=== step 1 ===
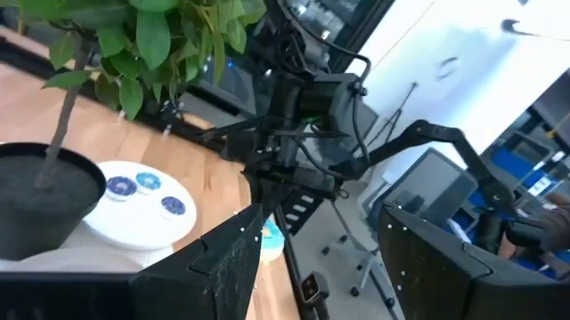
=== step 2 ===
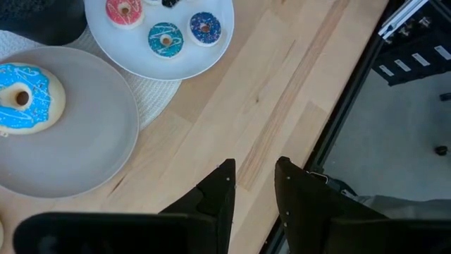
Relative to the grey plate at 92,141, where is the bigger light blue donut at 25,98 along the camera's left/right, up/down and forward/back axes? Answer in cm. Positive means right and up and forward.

(-6.0, +5.3, -3.3)

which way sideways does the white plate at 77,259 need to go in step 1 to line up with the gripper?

right

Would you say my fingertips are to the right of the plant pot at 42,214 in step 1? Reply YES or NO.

YES

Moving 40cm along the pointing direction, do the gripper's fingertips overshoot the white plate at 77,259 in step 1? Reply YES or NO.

YES

